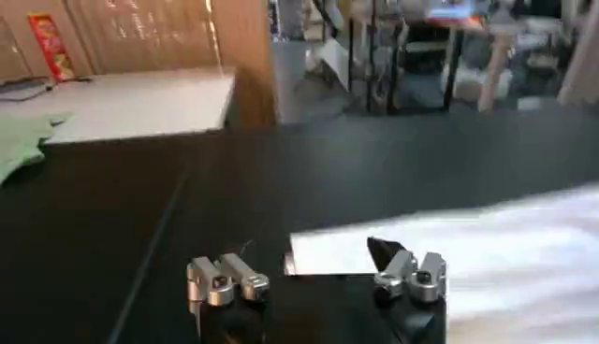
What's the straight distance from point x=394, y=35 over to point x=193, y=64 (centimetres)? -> 153.7 cm
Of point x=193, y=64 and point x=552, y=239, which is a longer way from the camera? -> point x=193, y=64
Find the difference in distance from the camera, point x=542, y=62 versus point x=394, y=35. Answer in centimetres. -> 70.4 cm
